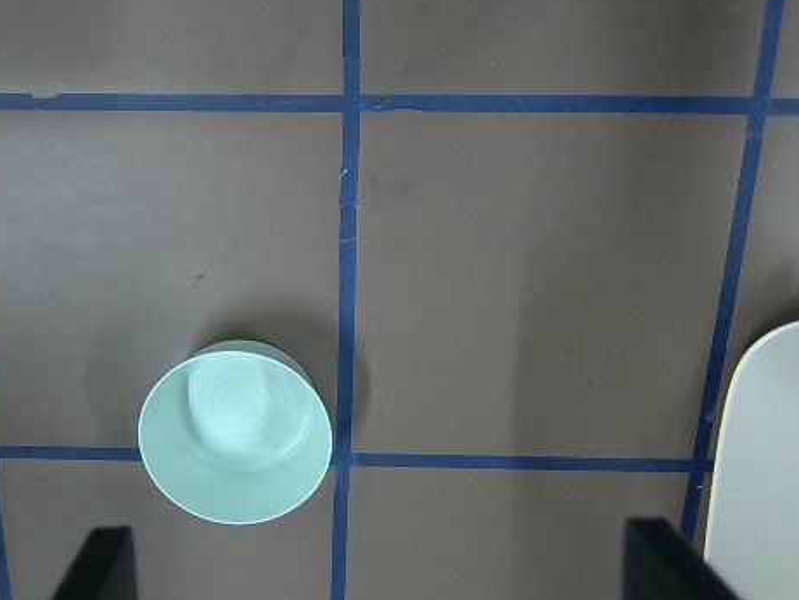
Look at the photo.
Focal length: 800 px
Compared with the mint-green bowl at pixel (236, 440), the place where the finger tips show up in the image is lower.
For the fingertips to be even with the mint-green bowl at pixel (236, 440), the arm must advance 14.5 inches.
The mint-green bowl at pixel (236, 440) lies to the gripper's left.
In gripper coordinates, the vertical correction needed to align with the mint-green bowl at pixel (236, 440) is 4.2 inches down.
